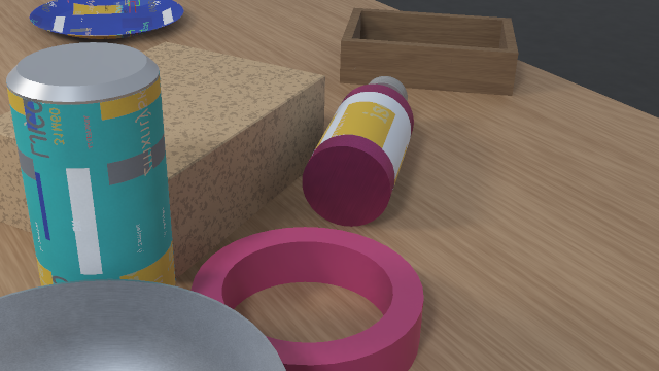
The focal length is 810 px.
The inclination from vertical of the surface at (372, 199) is 0°.
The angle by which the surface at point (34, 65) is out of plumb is 90°.
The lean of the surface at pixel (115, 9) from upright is 90°.
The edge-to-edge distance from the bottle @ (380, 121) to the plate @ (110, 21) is 251 mm.
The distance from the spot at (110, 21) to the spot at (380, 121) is 395 mm.
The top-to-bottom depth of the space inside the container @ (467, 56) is 27 mm.
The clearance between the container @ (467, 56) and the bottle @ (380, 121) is 81 mm.
